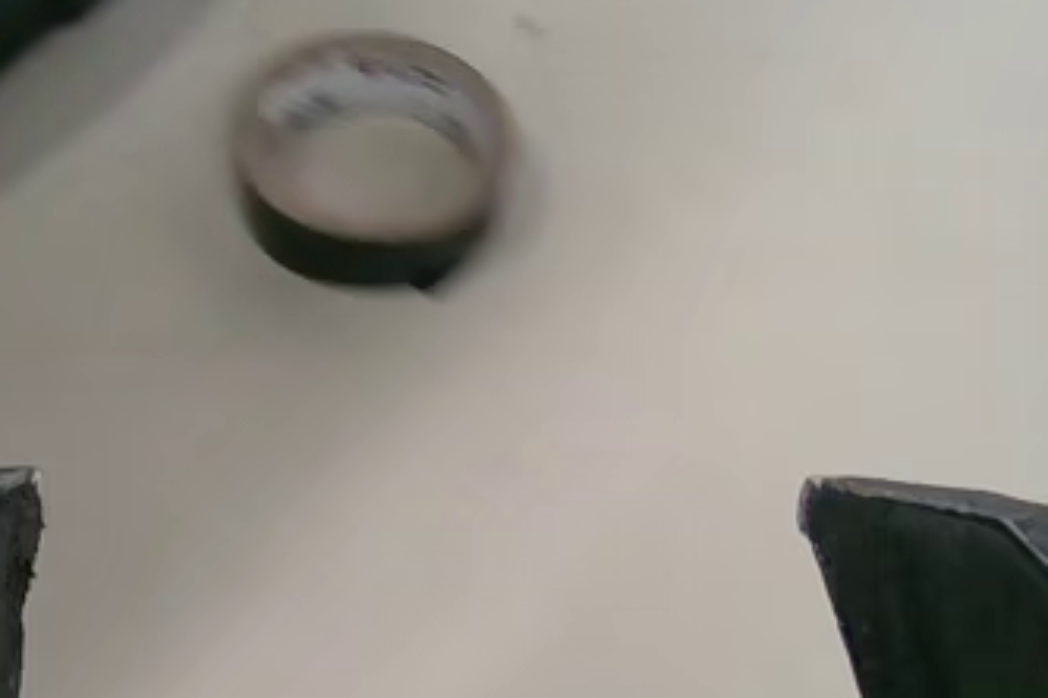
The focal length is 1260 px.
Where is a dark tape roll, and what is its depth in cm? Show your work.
Location: (369, 73)
Edge pixels: (233, 153), (506, 164)
Span in the image = √((506 − 233)² + (164 − 153)²) = 273 px
Real span ≈ 5.3 cm
Depth = focal length × real span ÷ span in the image = 1260 × 5.3 ÷ 273 = 24.5 cm
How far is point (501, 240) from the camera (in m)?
0.250
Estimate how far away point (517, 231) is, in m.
0.251
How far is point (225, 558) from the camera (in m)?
0.221
